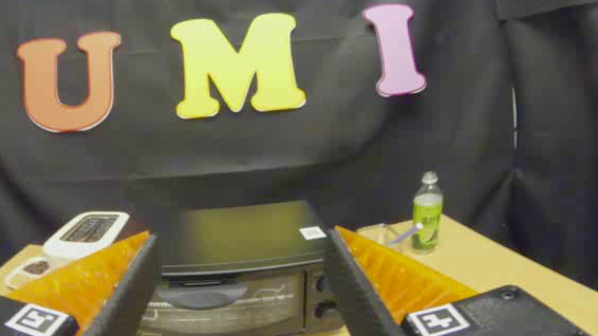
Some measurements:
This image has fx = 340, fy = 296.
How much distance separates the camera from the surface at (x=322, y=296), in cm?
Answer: 43 cm
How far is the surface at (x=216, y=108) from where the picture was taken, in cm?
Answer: 88 cm
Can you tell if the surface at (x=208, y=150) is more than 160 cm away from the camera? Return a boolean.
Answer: false
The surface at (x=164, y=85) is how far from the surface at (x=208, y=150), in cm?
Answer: 24 cm
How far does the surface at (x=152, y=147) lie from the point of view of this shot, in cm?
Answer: 85 cm
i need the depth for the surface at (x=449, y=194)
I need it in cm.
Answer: 106 cm
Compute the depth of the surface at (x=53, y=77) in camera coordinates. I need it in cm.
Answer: 74 cm
